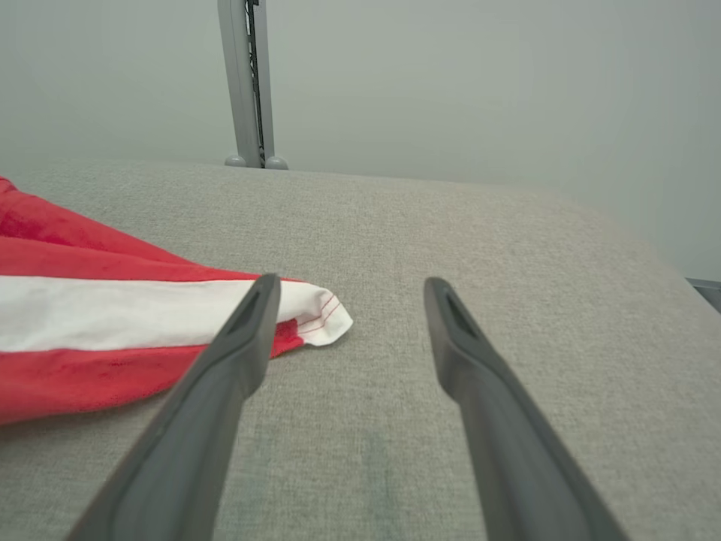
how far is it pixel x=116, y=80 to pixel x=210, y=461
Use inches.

27.4 in

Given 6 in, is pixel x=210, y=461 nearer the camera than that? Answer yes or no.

Yes

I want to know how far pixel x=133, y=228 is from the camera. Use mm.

252 mm

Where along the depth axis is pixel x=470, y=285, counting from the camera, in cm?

23.8 cm

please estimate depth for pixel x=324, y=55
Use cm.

54.0 cm

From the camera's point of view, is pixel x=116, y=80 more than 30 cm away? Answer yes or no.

Yes

